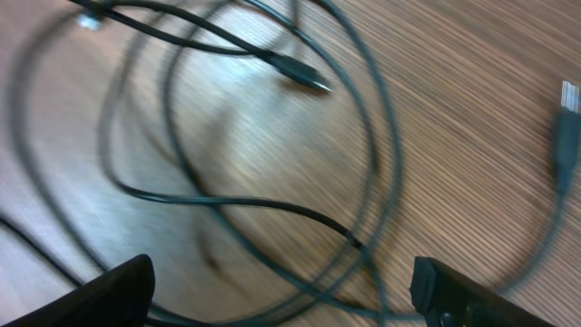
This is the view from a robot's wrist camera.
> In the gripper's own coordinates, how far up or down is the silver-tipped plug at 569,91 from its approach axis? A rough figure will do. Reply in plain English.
To bring the jaws onto the silver-tipped plug at 569,91 vertically in the wrist view, the gripper should travel 0.04 metres up.
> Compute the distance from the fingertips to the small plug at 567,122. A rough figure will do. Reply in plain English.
The Euclidean distance from the gripper fingertips to the small plug at 567,122 is 0.14 metres.
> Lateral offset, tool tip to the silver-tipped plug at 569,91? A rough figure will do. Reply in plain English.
The arm's lateral step to align the jaws with the silver-tipped plug at 569,91 is 0.13 metres right.
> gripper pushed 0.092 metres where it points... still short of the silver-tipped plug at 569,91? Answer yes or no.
no
